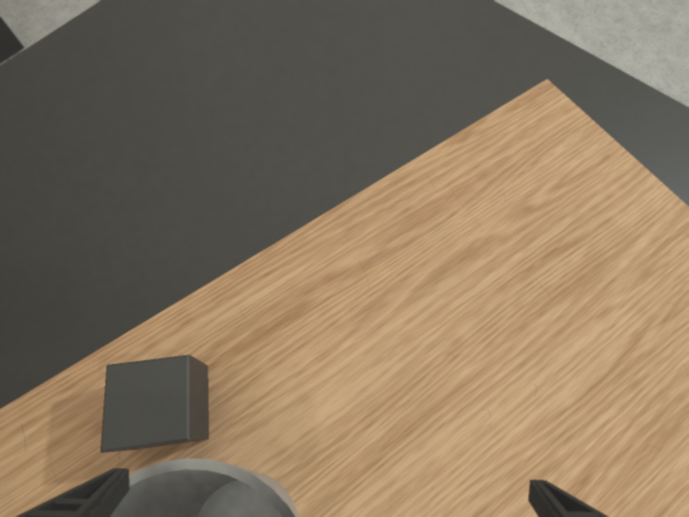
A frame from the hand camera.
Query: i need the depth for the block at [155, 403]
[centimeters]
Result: 20.3 centimeters
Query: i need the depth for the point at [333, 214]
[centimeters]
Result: 29.0 centimeters
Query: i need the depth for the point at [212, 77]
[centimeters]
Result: 33.2 centimeters
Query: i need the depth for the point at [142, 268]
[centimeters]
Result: 27.1 centimeters
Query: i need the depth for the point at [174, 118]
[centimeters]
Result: 31.5 centimeters
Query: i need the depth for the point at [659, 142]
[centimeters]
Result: 32.8 centimeters
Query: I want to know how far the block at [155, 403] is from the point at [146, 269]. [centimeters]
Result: 9.8 centimeters
